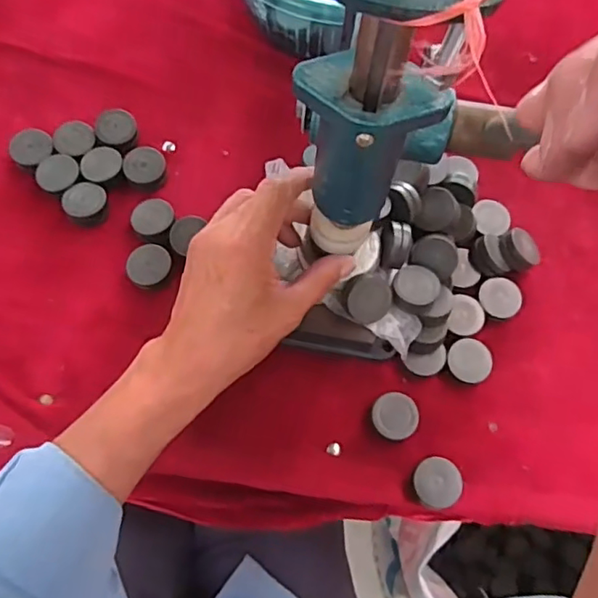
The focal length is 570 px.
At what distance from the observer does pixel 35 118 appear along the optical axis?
47.9 centimetres

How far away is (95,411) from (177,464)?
0.254ft

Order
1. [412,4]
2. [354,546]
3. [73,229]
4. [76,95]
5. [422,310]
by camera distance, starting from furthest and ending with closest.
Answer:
[354,546]
[76,95]
[73,229]
[422,310]
[412,4]

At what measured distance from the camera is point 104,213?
450mm

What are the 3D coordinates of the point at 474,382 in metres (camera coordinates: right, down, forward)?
(0.129, 0.061, 0.418)

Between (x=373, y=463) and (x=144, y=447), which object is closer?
(x=144, y=447)

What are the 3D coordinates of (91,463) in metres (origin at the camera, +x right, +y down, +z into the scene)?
(-0.117, 0.093, 0.320)

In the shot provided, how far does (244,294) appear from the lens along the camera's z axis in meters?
0.324

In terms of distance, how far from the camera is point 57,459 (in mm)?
322

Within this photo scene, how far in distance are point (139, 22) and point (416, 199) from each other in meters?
0.319

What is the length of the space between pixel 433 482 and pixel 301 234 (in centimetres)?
19.2

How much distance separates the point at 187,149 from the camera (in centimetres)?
48.2

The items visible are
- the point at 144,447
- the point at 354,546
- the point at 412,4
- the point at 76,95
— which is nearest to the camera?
the point at 412,4

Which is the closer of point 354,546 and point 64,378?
point 64,378

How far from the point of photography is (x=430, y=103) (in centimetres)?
25.2

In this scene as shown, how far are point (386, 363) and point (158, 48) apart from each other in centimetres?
34.9

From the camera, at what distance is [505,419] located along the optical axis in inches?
16.22

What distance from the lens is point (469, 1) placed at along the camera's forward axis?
19.3 cm

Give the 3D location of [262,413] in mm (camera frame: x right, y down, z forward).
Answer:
(-26, 83, 411)

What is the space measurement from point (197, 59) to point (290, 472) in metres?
0.366

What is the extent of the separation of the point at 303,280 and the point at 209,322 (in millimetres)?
67

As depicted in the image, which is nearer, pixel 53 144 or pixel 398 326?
pixel 398 326

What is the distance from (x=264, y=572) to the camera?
45.6cm
